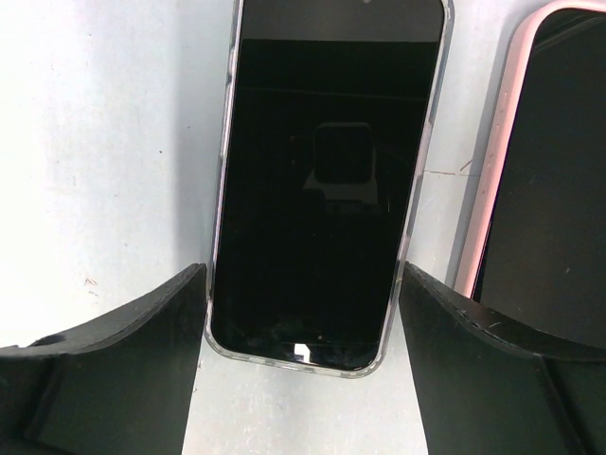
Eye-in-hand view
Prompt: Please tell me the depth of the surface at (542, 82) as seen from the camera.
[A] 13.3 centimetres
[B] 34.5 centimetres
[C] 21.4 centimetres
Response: [A]

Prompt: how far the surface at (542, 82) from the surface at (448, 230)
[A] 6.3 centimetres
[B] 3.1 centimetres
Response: [A]

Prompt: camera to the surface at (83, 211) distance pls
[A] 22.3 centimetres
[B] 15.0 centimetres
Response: [B]

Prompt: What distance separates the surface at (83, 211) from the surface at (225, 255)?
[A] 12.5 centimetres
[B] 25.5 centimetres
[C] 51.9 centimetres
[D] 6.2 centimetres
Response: [D]

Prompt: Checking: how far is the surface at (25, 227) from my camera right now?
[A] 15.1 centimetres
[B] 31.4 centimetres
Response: [A]

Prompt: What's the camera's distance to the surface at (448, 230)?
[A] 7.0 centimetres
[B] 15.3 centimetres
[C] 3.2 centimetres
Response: [B]

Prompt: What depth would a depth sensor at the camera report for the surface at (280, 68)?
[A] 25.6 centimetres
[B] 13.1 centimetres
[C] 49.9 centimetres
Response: [B]

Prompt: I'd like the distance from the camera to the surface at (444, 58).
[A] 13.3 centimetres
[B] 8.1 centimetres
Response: [A]

